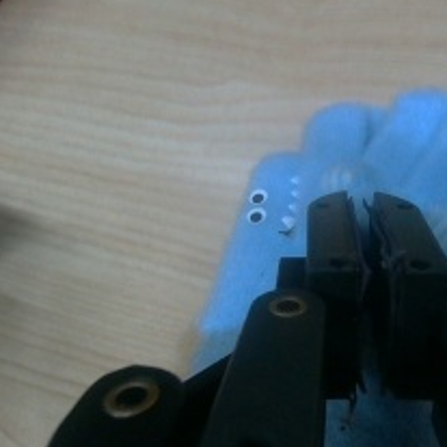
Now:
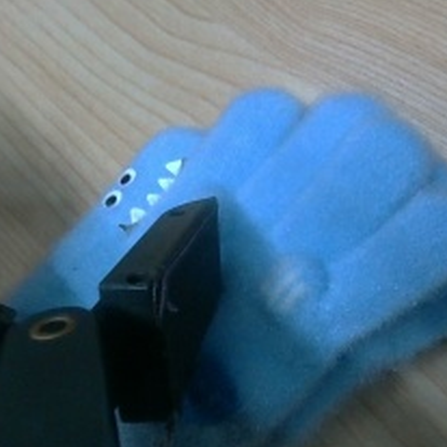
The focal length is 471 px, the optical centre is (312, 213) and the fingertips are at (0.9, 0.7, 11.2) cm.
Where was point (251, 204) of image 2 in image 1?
[378, 184]
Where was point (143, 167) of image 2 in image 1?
[270, 185]
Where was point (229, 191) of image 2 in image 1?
[356, 180]
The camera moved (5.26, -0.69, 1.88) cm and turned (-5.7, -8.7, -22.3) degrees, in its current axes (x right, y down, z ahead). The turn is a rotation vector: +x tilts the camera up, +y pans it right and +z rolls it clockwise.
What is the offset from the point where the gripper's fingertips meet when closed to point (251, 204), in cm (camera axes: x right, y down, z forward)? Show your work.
In image 1: (378, 184)
Lens distortion: small
Corrected for the turn = (378, 184) rotated by (5.7, 8.7, 22.3) degrees = (468, 179)
Disparity in x = 468 - 251 = 217 px
Pixels from centre = 468 - 312 = 156 px
Depth = (focal length * move right - pixels from centre * move ahead) / disparity = (471 * 5.26 - 156 * 1.88) / 217 = (2477.46 - 293.28) / 217 = 2184.18 / 217 = 10.1 cm
Right of the camera = (x - centre x) * depth / focal length = (251 - 312) * 10.1 / 471 = -1.3 cm
Down from the camera = (y - centre y) * depth / focal length = (204 - 213) * 10.1 / 471 = -0.2 cm
Offset = (right, down, depth) - fingertips = (-1.3, -0.2, 10.1) - (0.9, 0.7, 11.2) = (-2.2, -0.9, -1.1) cm
Is that point where the fingertips would close? maybe
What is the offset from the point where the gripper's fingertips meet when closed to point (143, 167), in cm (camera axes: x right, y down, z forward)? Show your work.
In image 1: (270, 185)
Lens distortion: small
Corrected for the turn = (270, 185) rotated by (5.7, 8.7, 22.3) degrees = (363, 138)
Disparity in x = 363 - 143 = 220 px
Pixels from centre = 363 - 312 = 51 px
Depth = (focal length * move right - pixels from centre * move ahead) / disparity = (471 * 5.26 - 51 * 1.88) / 220 = (2477.46 - 95.88) / 220 = 2381.58 / 220 = 10.8 cm
Right of the camera = (x - centre x) * depth / focal length = (143 - 312) * 10.8 / 471 = -3.9 cm
Down from the camera = (y - centre y) * depth / focal length = (167 - 213) * 10.8 / 471 = -1.1 cm
Offset = (right, down, depth) - fingertips = (-3.9, -1.1, 10.8) - (0.9, 0.7, 11.2) = (-4.8, -1.8, -0.4) cm
Is that point where the fingertips would close? maybe
